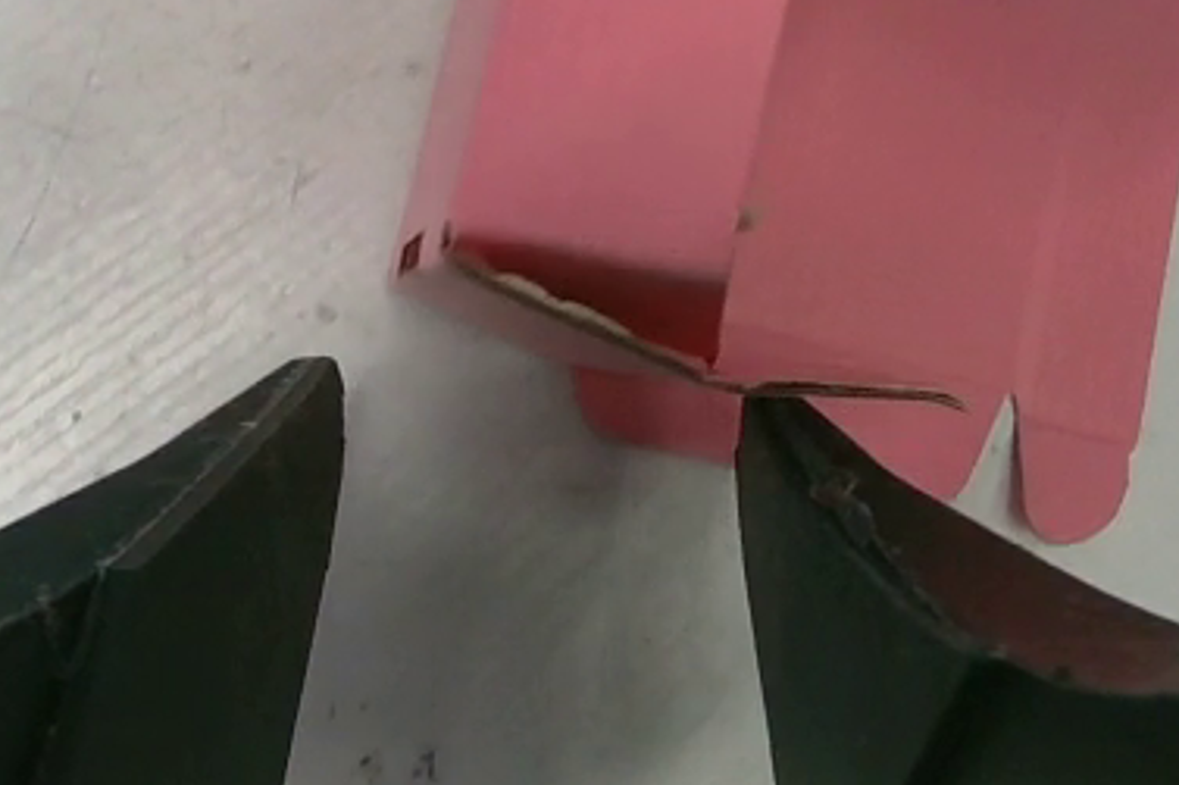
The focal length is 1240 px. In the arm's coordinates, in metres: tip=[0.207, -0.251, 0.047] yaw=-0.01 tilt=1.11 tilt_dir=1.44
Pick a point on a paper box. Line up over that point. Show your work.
Paper box: at (814, 89)
Spot straight below the gripper: (534, 399)
Error right in the image ≈ 0.048 m
Error up in the image ≈ 0.052 m
Image right, in the arm's axes = (cos(yaw), sin(yaw)) = (cos(-0.01), sin(-0.01)) = (1.000, -0.010)
Image up, in the arm's axes = (-sin(yaw), cos(yaw)) = (0.010, 1.000)
Move = error right * image right + error up * image up = 0.048 * (1.000, -0.010) + 0.052 * (0.010, 1.000) = (0.049, 0.052) m
Goal = tip + move = (0.207, -0.251) + (0.049, 0.052) = (0.256, -0.199) m
Length of the move = sqrt(0.049^2 + 0.052^2) = 0.071 m
Lined up to begin with (within 0.02 m)? 0.071 >= 0.02, so no
